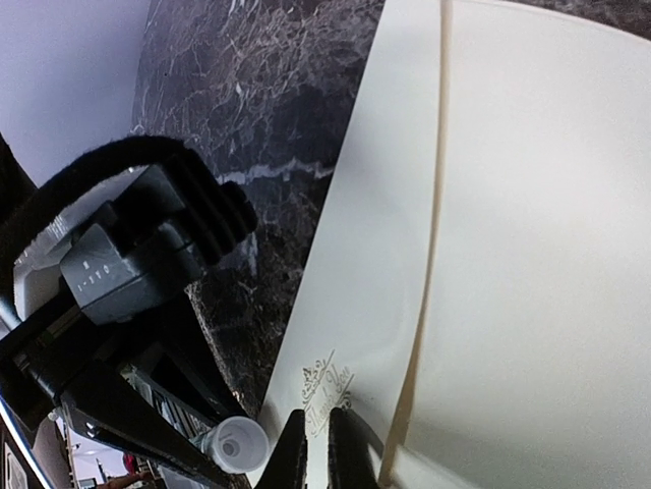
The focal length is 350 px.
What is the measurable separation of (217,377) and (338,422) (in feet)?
0.238

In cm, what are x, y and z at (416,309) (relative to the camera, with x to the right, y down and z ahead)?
(2.2, 1.4, 7.3)

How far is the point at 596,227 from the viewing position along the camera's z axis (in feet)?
0.137

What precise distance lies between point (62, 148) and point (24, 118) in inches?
3.48

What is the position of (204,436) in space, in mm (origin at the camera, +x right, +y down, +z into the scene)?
(-47, 81, 128)

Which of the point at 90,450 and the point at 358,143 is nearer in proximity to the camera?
the point at 358,143

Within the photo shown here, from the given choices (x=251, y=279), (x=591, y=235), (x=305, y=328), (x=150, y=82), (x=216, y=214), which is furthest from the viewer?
(x=150, y=82)

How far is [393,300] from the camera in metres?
0.078

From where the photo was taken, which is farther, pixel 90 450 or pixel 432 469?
pixel 90 450

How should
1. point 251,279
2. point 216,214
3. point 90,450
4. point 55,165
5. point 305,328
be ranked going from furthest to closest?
1. point 90,450
2. point 55,165
3. point 251,279
4. point 305,328
5. point 216,214

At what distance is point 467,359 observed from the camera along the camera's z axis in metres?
0.062

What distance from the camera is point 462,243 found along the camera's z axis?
0.063 meters

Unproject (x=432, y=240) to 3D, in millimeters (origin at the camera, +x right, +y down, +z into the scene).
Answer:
(24, -1, 69)

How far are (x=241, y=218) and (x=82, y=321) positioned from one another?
0.264 feet

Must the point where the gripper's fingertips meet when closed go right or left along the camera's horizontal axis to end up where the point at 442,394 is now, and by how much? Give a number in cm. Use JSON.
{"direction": "right", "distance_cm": 2.7}

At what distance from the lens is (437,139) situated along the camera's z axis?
6.6 cm

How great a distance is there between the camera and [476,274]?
0.200 feet

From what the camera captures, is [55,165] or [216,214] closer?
[216,214]

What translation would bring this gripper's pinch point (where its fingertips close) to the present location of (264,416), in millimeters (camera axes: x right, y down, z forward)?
(-22, 22, 44)

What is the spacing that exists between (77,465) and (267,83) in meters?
4.082

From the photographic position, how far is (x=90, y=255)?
64 millimetres

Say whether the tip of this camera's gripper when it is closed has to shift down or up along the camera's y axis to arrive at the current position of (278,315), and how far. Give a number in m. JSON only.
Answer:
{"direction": "up", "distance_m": 0.027}

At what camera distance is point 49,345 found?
3.57 inches

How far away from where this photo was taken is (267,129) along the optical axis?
0.399ft

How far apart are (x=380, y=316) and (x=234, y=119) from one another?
10.9 cm

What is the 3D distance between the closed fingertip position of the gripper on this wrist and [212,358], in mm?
63

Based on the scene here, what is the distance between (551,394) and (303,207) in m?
0.083
